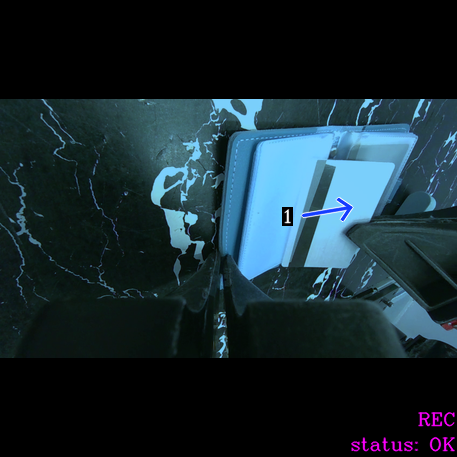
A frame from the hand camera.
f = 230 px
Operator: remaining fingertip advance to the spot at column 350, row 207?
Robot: 28 mm.
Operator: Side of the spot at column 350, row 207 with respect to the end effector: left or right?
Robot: Right.
